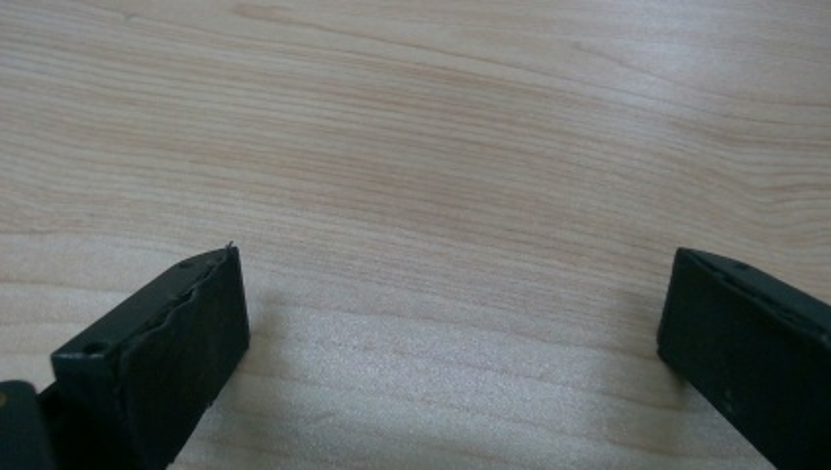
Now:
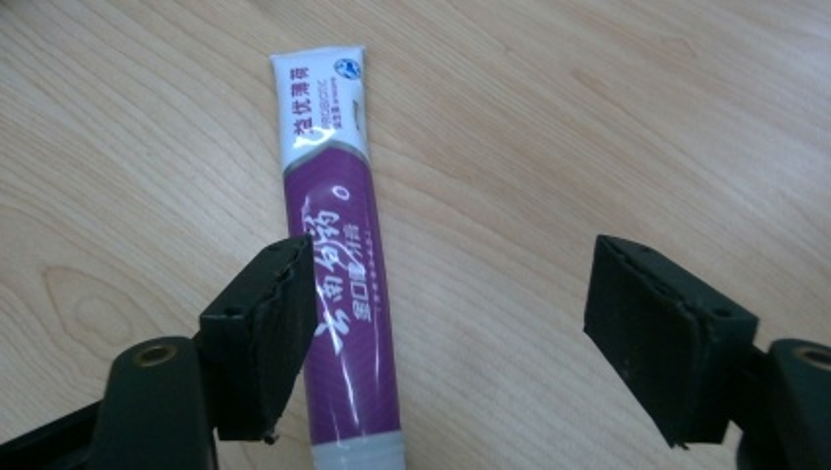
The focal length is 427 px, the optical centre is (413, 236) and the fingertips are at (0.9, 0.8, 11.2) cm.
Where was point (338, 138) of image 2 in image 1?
out of view
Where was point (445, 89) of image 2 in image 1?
[28, 104]
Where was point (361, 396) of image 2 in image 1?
out of view
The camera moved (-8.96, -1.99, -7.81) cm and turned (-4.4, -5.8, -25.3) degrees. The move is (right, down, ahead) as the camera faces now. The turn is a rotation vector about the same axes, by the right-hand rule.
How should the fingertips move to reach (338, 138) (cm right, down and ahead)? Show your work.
Match in image 1: out of view, so can't triangulate
Estimated depth ≈ 17.3 cm
Right of the camera = (x - centre x) * depth / focal length = (338 - 413) * 17.3 / 427 = -3.0 cm
Down from the camera = (y - centre y) * depth / focal length = (138 - 236) * 17.3 / 427 = -4.0 cm
From the fingertips = (right, down, depth) - fingertips = (-3.0, -4.0, 17.3) - (0.9, 0.8, 11.2) = (-3.9, -4.8, 6.1) cm
If I closed now, would that point be between the fingertips? no
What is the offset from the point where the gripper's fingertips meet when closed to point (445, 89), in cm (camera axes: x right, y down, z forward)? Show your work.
Match in image 1: (28, 104)
Lens distortion: small
Without the rotation = (28, 104) rotated by (4.4, 5.8, 25.3) degrees = (180, -60)
Shift in x = 180 - 445 = -265 px
Pixels from centre = 180 - 413 = -233 px
Depth = (focal length * move right - pixels from centre * move ahead) / shift = (427 * (-8.96) - (-233) * (-7.81)) / (-265) = (-3825.92 - 1819.73) / (-265) = -5645.65 / (-265) = 21.3 cm
Right of the camera = (x - centre x) * depth / focal length = (445 - 413) * 21.3 / 427 = 1.6 cm
Down from the camera = (y - centre y) * depth / focal length = (89 - 236) * 21.3 / 427 = -7.3 cm
From the fingertips = (right, down, depth) - fingertips = (1.6, -7.3, 21.3) - (0.9, 0.8, 11.2) = (0.7, -8.1, 10.1) cm
If I closed now, would that point be between the fingertips? no
